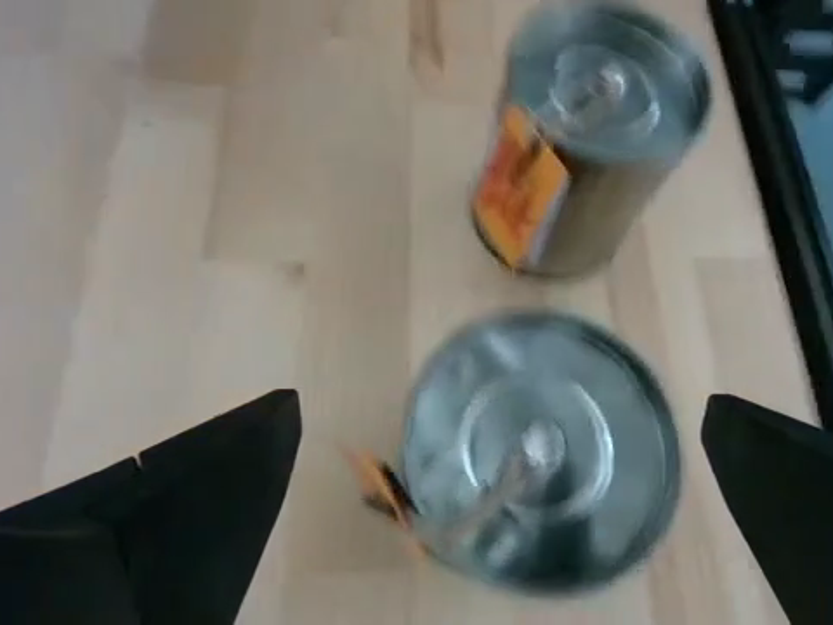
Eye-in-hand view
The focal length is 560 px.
Should the hand be moved left or right to match up with the silver tin at column 538, row 441?

right

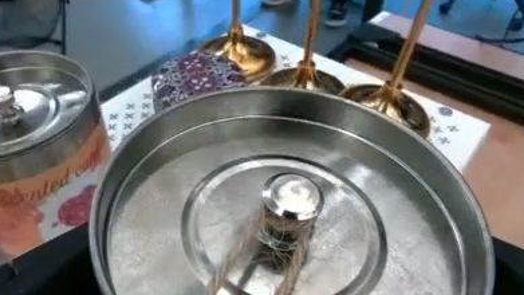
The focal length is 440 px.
Should the hand be moved left or right to match up with the orange label at column 10, row 213?

left

